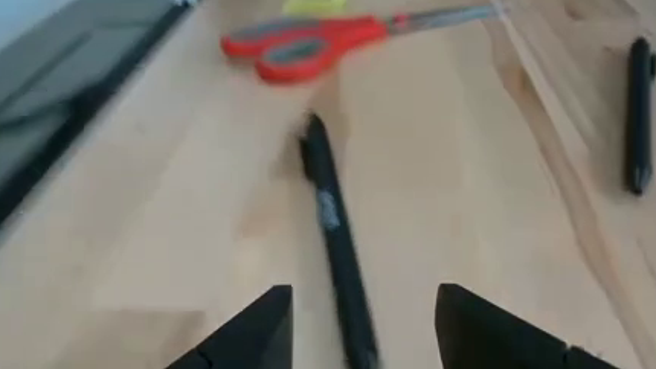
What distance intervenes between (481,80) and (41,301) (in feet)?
0.743

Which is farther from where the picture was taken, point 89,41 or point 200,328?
point 89,41

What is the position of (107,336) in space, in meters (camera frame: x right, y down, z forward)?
(-0.068, 0.047, 0.148)

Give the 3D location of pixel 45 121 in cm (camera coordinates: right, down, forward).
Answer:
(-15.1, -3.3, 26.5)

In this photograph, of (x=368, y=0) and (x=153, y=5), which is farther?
(x=153, y=5)

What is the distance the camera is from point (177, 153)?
22.9cm

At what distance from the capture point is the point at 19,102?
285 millimetres

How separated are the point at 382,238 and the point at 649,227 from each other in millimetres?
92

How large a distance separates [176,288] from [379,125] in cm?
12.3

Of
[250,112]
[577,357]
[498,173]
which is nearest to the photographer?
[577,357]

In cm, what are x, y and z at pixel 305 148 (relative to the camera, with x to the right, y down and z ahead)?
(-0.9, -1.5, 21.6)

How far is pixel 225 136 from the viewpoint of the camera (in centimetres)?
23.9

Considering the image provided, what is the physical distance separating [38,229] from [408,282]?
14.4 centimetres

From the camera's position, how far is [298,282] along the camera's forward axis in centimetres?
16.1

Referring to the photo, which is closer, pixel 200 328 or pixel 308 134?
pixel 200 328

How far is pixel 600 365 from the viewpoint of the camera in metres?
0.067

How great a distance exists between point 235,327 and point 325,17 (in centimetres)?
31.2

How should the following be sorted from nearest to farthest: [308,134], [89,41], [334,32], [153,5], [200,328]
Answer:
[200,328], [308,134], [334,32], [89,41], [153,5]

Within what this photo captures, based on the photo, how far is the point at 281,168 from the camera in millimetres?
214

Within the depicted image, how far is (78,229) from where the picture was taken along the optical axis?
0.190 meters

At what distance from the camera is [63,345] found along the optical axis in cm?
14.7

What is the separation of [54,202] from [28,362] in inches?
3.25

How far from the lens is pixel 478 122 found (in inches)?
9.18
